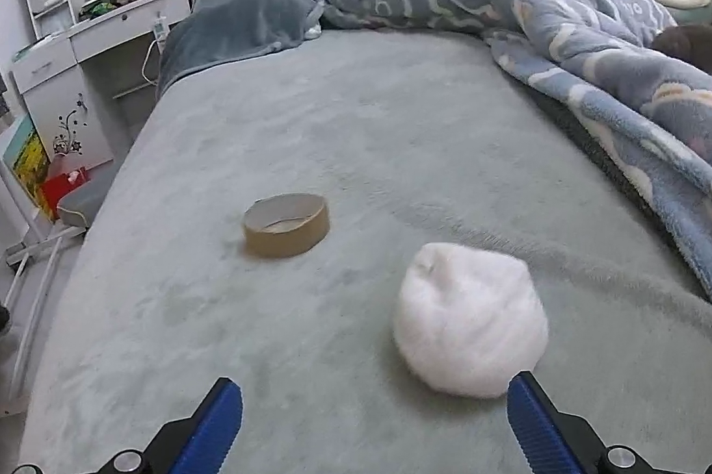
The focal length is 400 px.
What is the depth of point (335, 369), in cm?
18.5
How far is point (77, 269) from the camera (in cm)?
28.8
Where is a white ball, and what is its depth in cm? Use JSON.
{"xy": [470, 323], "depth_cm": 15.3}
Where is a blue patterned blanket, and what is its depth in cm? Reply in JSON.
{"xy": [675, 126], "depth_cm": 23.8}
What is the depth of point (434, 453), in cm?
15.0
